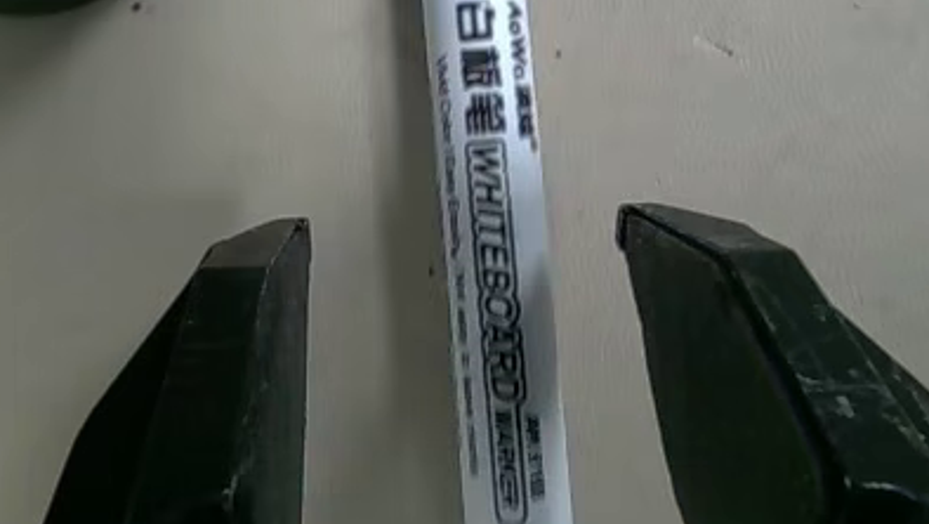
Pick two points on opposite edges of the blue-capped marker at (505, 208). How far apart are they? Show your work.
Real size ≈ 1.3 cm
Edge pixels: (442, 213), (546, 205)
Size in pixels = √((546 - 442)² + (213 - 205)²) = 104 px
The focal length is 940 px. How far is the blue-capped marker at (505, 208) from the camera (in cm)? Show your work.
Distance = focal length · real size / size in pixels = 940 · 1.3 / 104 = 11.8 cm
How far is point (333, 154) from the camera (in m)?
0.135
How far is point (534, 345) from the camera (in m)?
0.118
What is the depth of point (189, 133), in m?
0.138
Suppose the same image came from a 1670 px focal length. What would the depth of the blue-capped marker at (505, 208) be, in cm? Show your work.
Distance = focal length · real size / size in pixels = 1670 · 1.3 / 104 = 20.9 cm
